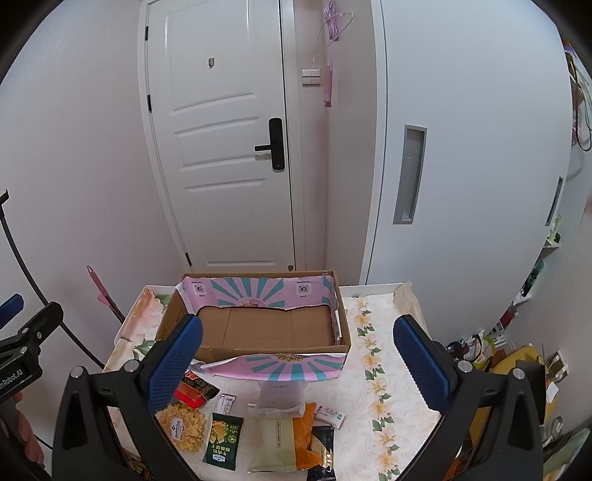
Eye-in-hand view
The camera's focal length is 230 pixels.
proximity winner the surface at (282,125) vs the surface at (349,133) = surface at (349,133)
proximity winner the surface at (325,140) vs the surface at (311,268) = surface at (325,140)
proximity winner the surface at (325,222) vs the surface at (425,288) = surface at (425,288)
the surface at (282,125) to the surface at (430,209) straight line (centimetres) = 87.2
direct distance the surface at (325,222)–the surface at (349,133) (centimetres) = 82.5
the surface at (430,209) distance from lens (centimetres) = 41.1
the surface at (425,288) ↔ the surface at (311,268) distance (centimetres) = 102.7
